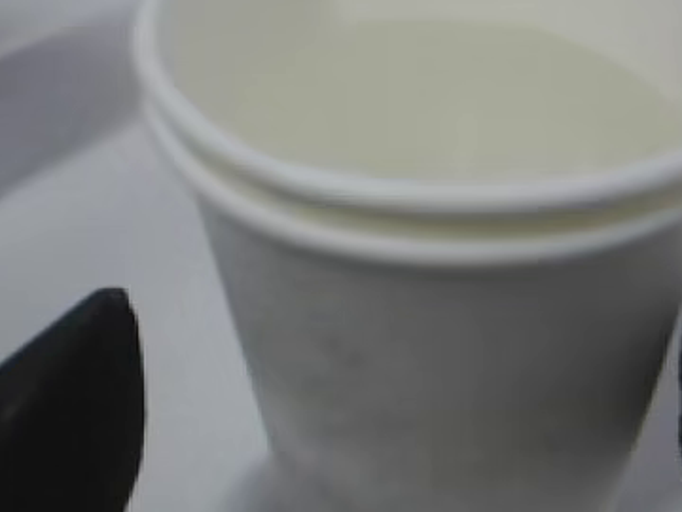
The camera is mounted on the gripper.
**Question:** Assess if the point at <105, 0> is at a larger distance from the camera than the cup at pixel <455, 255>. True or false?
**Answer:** true

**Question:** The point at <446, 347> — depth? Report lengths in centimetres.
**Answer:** approx. 9.4 centimetres

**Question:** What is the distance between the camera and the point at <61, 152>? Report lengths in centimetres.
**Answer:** approx. 24.7 centimetres

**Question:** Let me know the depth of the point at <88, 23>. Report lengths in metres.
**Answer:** approx. 0.304 metres

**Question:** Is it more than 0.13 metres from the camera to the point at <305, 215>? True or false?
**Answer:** false

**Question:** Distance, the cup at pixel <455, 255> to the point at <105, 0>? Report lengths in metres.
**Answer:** approx. 0.266 metres

